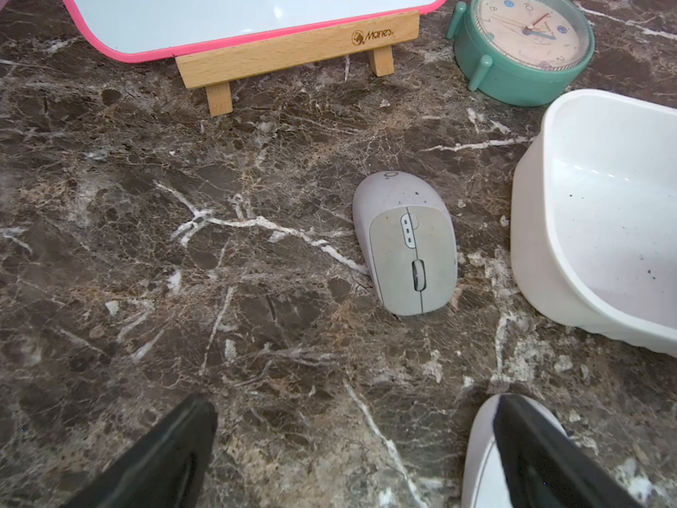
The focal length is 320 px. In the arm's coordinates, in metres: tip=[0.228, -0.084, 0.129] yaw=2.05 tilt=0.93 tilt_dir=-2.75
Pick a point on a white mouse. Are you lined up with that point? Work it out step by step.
White mouse: pixel (404, 228)
Going straight down, the gripper lands at: (333, 402)
Offset right in the picture ~ 0.042 m
Offset up in the picture ~ 0.096 m
Picture right, in the arm's axes = (cos(yaw), sin(yaw)) = (cos(2.05), sin(2.05)) = (-0.461, 0.887)
Picture up, in the arm's axes = (-sin(yaw), cos(yaw)) = (-0.887, -0.461)
Move = offset right * picture right + offset up * picture up = 0.042 * (-0.461, 0.887) + 0.096 * (-0.887, -0.461) = (-0.105, -0.007) m
Goal = tip + move = (0.228, -0.084) + (-0.105, -0.007) = (0.123, -0.091) m
Distance to move = sqrt((-0.105)**2 + (-0.007)**2) = 0.105 m
Lined up (within 0.02 m)? 0.105 >= 0.02, so no
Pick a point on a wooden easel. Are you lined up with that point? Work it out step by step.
Wooden easel: pixel (210, 69)
Going straight down, the gripper lands at: (333, 402)
Offset right in the picture ~ -0.094 m
Offset up in the picture ~ 0.198 m
Picture right, in the arm's axes = (cos(yaw), sin(yaw)) = (cos(2.05), sin(2.05)) = (-0.461, 0.887)
Picture up, in the arm's axes = (-sin(yaw), cos(yaw)) = (-0.887, -0.461)
Move = offset right * picture right + offset up * picture up = -0.094 * (-0.461, 0.887) + 0.198 * (-0.887, -0.461) = (-0.132, -0.175) m
Goal = tip + move = (0.228, -0.084) + (-0.132, -0.175) = (0.096, -0.259) m
Distance to move = sqrt((-0.132)**2 + (-0.175)**2) = 0.219 m
Lined up (within 0.02 m)? 0.219 >= 0.02, so no
